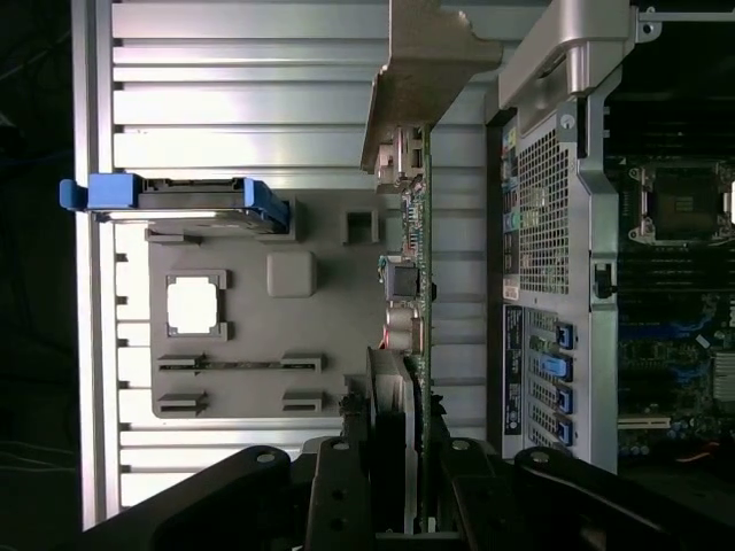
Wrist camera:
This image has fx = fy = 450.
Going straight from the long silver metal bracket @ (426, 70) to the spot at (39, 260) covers 1528 millimetres.
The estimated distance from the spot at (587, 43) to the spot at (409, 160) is 198 millimetres.
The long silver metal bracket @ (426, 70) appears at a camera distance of 103 millimetres.
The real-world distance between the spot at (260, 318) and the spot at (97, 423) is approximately 187 millimetres.
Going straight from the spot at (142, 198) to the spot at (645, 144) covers 417 millimetres.
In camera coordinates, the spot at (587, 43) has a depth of 258 millimetres.
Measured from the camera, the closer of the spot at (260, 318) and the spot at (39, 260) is the spot at (260, 318).
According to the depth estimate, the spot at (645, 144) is 405 millimetres from the camera.
